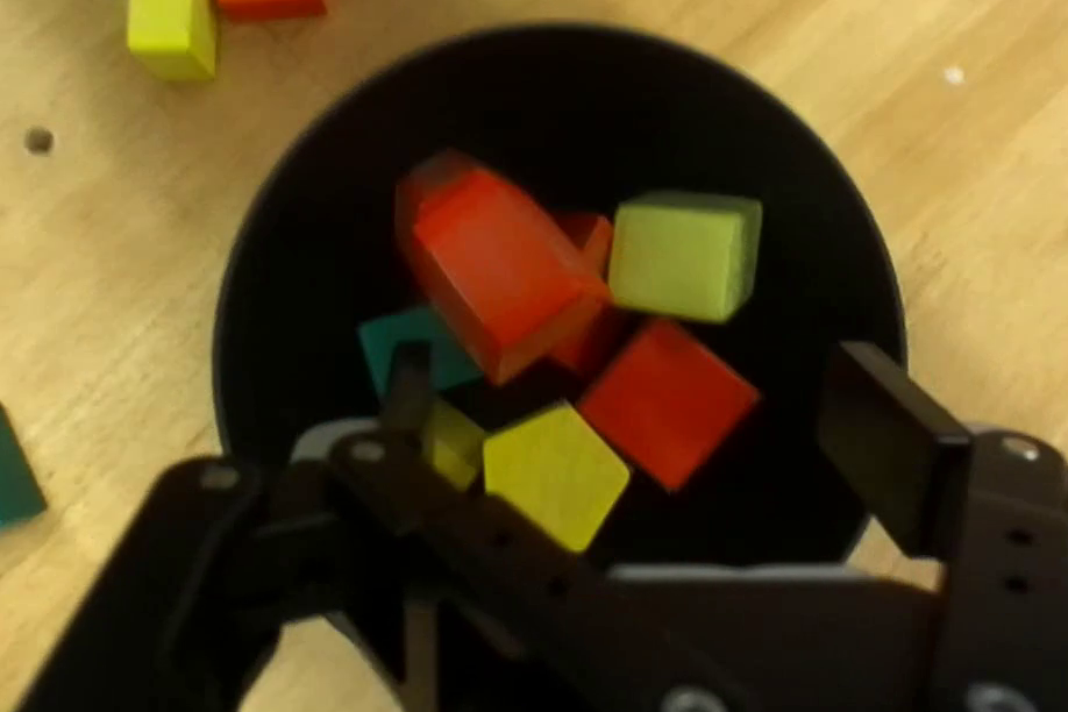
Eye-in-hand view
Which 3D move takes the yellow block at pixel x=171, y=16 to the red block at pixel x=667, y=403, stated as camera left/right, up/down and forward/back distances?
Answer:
14.4 centimetres to the right, 11.3 centimetres down, 1.6 centimetres back.
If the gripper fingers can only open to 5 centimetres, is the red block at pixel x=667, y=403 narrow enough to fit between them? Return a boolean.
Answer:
True
